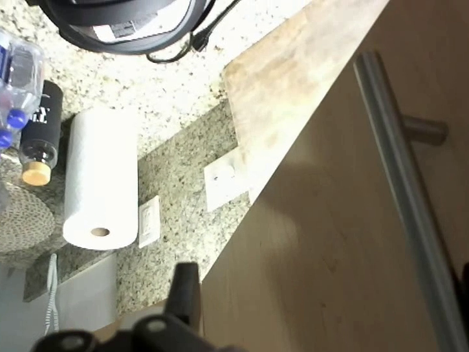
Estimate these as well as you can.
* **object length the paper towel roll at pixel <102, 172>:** 0.33 metres.
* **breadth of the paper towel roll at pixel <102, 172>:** 0.15 metres.
